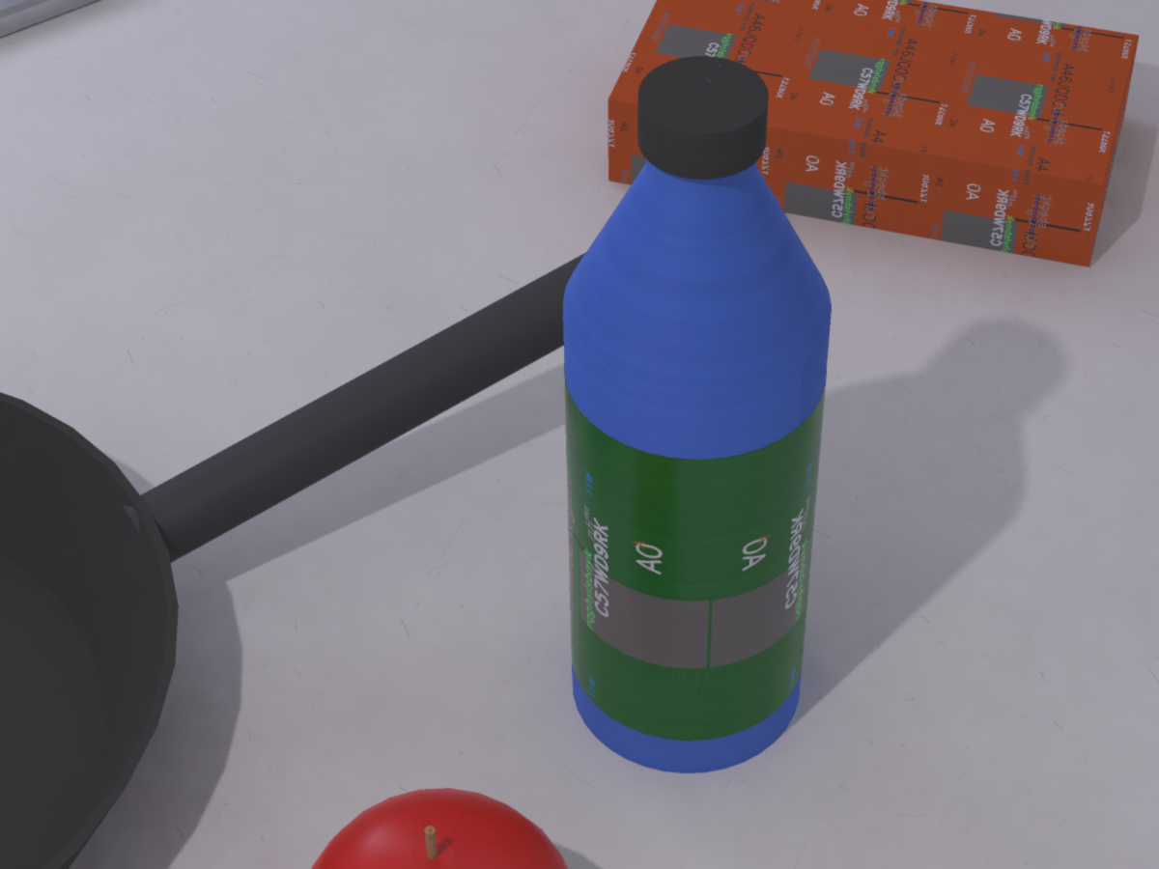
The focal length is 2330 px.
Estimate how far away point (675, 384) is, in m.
0.56
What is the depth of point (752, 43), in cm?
84.5
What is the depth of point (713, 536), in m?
0.59
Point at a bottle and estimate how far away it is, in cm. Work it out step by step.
Location: (692, 436)
Endpoints: (565, 414), (822, 414)
Apparent size = 822 − 565 = 257 px
Actual size ≈ 6.5 cm
Depth = focal length × actual size ÷ apparent size = 2330 × 6.5 ÷ 257 = 58.9 cm
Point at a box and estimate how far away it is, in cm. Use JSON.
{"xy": [912, 114], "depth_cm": 81.4}
